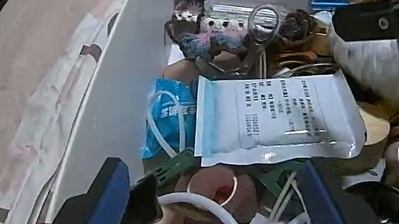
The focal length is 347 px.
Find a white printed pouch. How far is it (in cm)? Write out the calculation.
Position in the image: (275, 114)
Edge pixels: (196, 123), (360, 116)
Apparent size = √((360 − 196)² + (123 − 116)²) = 164 px
Actual size ≈ 9.7 cm
Distance from the camera = focal length × actual size ÷ apparent size = 347 × 9.7 ÷ 164 = 20.5 cm
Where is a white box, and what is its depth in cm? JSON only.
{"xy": [126, 34], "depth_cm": 18.7}
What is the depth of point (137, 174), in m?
0.213
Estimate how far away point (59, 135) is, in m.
0.245
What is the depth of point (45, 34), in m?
0.364
